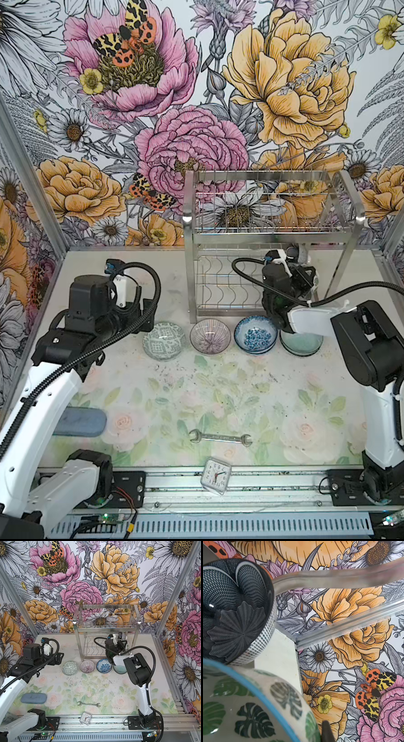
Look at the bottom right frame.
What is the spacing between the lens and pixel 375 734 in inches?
14.06

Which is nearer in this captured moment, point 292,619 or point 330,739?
point 330,739

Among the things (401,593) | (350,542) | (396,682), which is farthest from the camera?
(401,593)

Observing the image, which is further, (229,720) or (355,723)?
(355,723)

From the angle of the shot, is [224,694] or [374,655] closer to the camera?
[224,694]

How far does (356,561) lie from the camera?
298 mm

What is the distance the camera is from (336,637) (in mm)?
512

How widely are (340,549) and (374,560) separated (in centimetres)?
9.4

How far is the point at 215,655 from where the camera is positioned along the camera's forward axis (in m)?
0.151

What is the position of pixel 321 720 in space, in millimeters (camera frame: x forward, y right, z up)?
(438, 64, -259)

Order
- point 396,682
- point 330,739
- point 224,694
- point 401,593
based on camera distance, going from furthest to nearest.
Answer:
point 401,593
point 396,682
point 224,694
point 330,739

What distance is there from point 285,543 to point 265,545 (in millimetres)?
34

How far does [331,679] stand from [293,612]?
25.9 centimetres

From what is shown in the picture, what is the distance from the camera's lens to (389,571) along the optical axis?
133 mm

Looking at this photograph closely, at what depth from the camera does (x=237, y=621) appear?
0.174 meters

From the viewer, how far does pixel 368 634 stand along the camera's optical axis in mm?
461

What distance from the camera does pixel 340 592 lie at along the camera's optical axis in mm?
370

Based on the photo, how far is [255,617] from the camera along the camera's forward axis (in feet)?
0.539

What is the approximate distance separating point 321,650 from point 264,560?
33.9 centimetres

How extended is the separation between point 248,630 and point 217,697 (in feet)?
0.260

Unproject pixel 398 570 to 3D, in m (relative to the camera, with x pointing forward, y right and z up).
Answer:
(0.131, 0.098, 0.068)

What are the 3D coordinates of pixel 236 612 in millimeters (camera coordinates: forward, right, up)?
(177, -82, 32)
